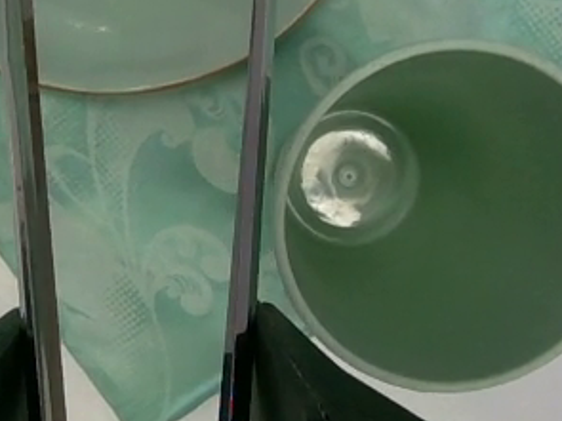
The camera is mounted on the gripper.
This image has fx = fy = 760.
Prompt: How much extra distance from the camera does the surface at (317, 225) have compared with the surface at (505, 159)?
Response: 0.071 m.

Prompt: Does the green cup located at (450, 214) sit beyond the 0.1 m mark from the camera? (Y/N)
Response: Y.

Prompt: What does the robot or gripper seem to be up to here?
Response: It seems to be handling tableware, perhaps moving items into or out of a container, though a single photo can't confirm it.

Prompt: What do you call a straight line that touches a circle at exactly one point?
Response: A straight line that touches a circle at exactly one point is called a tangent.

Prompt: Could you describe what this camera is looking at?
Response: The camera looks down past two long, thin gripper fingers at a shiny pale green patterned cloth on a white surface. A large round green container on the right has a small clear cup-like object inside it, and part of a pale dish with a thin darker rim shows at the top left.

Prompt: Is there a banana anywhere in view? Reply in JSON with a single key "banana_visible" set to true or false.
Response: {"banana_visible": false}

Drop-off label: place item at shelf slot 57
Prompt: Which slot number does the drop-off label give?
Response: Shelf slot 57

